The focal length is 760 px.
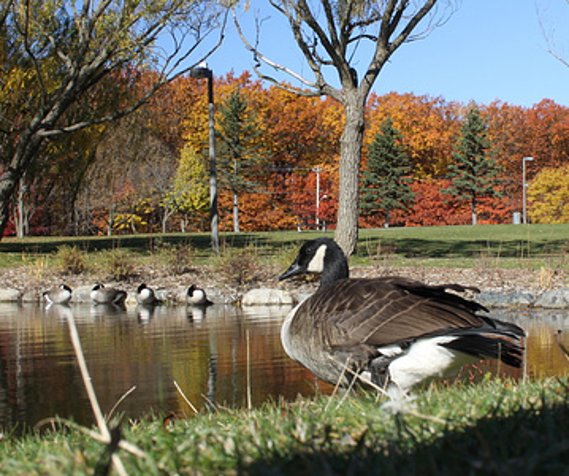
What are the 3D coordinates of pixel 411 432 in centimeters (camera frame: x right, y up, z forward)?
(39, -61, 246)

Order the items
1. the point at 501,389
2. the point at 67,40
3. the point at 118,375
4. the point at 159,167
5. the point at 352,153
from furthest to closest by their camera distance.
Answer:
1. the point at 159,167
2. the point at 67,40
3. the point at 352,153
4. the point at 118,375
5. the point at 501,389

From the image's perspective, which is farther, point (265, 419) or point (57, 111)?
point (57, 111)

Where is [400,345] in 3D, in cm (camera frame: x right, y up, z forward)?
(69, -64, 468)

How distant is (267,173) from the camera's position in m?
66.5

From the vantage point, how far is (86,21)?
68.0 ft

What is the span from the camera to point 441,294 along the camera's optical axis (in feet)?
15.9

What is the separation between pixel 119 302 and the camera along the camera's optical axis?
1418cm

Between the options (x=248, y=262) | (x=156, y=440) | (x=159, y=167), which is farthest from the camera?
(x=159, y=167)

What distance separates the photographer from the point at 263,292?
14.1 m

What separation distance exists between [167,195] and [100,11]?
34.0 metres

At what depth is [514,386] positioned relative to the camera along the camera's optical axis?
440cm

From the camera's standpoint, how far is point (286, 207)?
219 feet

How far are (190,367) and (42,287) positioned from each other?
9.11 m

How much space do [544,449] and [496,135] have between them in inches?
3022

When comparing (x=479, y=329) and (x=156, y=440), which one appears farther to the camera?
(x=479, y=329)

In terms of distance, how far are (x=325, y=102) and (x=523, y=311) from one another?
193 feet

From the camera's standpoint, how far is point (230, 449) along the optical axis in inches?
94.8

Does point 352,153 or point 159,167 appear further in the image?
point 159,167

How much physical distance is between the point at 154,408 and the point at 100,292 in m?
8.98

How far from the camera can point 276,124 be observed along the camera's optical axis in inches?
2656

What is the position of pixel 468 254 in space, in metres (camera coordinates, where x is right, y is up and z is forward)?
(4.94, -0.43, 20.96)

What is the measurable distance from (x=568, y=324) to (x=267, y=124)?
57.1 m
